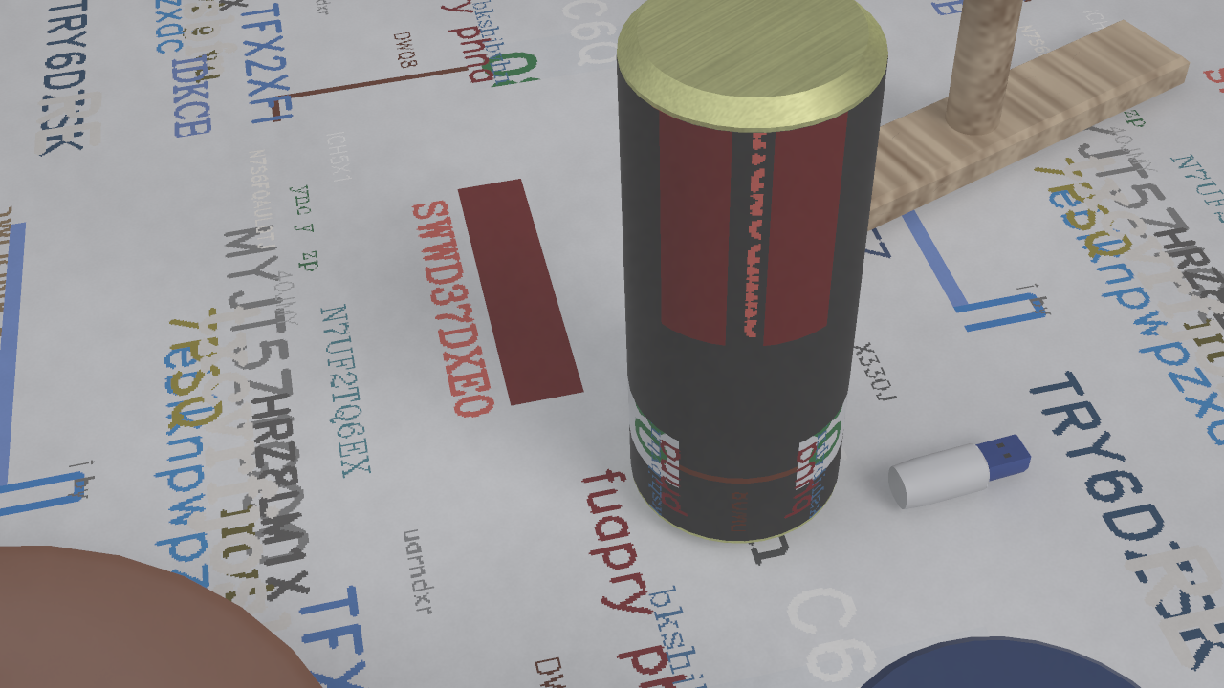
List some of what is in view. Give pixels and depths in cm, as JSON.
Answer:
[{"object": "plug", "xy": [956, 471], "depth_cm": 37.1}]

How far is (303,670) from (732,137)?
0.485ft

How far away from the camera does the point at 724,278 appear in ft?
0.995

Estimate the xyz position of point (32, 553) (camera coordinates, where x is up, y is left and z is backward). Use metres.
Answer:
(-0.049, 0.135, -0.348)

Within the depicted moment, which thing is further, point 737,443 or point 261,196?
point 261,196

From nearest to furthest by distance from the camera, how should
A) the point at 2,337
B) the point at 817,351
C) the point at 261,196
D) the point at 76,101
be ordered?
the point at 817,351, the point at 2,337, the point at 261,196, the point at 76,101

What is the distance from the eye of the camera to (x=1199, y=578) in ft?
1.177

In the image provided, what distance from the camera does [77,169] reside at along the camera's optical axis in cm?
48.3

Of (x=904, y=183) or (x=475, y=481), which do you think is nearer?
(x=475, y=481)

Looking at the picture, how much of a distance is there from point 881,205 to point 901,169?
16 millimetres

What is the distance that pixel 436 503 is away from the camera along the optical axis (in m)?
0.382

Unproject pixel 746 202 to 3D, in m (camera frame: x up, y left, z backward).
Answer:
(0.027, -0.026, -0.288)

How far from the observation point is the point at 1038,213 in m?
0.453

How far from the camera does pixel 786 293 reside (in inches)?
12.08

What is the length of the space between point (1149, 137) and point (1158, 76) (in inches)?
0.84

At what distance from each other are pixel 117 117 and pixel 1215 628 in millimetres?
371

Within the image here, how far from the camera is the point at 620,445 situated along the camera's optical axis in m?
0.394

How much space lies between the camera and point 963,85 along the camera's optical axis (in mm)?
451
